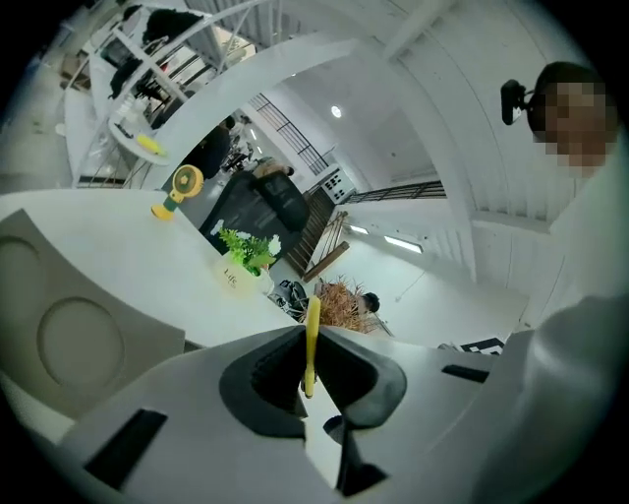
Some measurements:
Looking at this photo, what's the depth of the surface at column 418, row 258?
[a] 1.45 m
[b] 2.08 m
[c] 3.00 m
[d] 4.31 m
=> c
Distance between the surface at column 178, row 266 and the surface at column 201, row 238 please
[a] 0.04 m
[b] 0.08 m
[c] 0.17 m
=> c
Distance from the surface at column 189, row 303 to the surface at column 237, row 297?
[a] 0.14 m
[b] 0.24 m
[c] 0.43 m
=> a
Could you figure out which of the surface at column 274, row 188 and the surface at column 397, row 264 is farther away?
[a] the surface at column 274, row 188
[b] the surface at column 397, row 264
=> b
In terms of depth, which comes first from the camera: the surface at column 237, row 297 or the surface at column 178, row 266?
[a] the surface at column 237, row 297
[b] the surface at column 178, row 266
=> b
